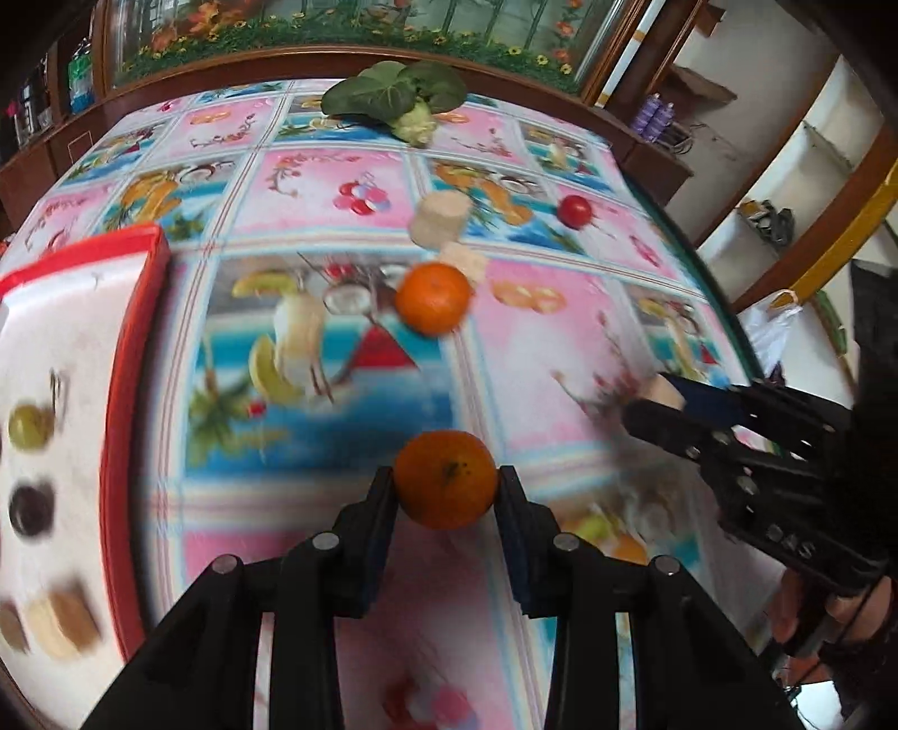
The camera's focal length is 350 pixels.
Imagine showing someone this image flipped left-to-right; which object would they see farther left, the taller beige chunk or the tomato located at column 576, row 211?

the tomato

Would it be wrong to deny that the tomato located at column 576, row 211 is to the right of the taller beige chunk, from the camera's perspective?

yes

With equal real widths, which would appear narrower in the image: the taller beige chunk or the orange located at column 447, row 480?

the taller beige chunk

